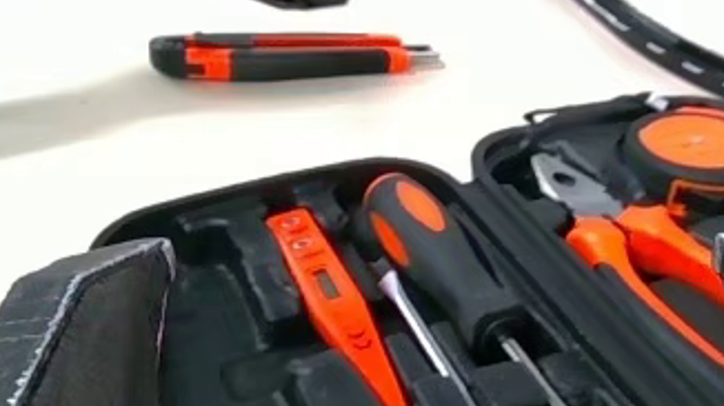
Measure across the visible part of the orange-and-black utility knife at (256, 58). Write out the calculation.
Actual span ≈ 15.2 cm
Edges: (149, 58), (438, 58)
Span in pixels = 438 - 149 = 289 px
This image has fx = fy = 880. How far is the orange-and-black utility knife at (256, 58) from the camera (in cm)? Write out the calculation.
Depth = focal length × actual span / span in pixels = 880 × 15.2 / 289 = 46.3 cm
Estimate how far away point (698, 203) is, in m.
0.333
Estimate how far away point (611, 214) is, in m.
0.324
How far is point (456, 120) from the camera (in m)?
0.428
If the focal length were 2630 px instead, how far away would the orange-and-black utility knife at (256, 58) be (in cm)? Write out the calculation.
Depth = focal length × actual span / span in pixels = 2630 × 15.2 / 289 = 138.3 cm
